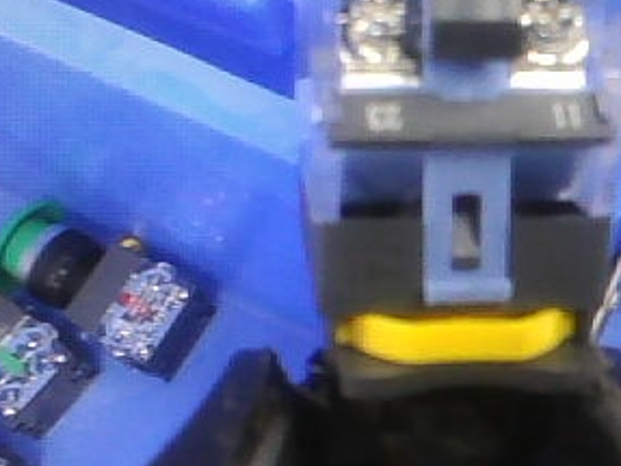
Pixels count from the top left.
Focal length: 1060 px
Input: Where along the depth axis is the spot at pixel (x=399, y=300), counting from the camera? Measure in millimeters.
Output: 100 mm
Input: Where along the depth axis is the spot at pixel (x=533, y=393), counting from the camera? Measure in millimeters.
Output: 106 mm
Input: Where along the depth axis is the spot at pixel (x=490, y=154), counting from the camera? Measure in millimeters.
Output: 93 mm
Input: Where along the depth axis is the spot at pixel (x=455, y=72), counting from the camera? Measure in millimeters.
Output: 92 mm
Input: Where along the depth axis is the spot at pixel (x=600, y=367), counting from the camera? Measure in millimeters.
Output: 105 mm
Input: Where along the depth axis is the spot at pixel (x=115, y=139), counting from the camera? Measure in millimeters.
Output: 312 mm
